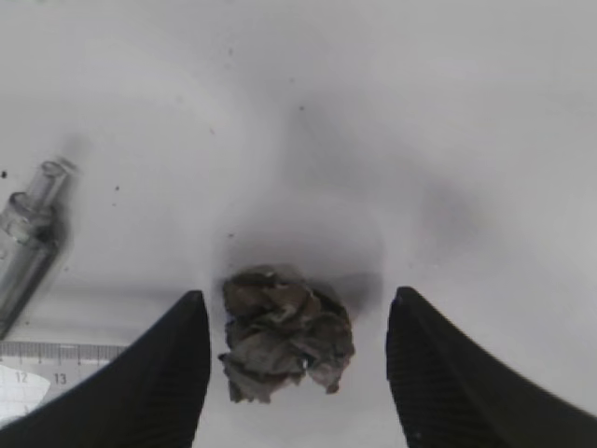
- How far laterally do the gripper fingers have to travel to be aligned with the ruler near (x=38, y=371)?
[A] 7 cm left
[B] 7 cm right
- [A] 7 cm left
- on the wrist cam picture how far up or down is the ruler near (x=38, y=371) from where the fingers aim
A rough figure will do.
- 2 cm down
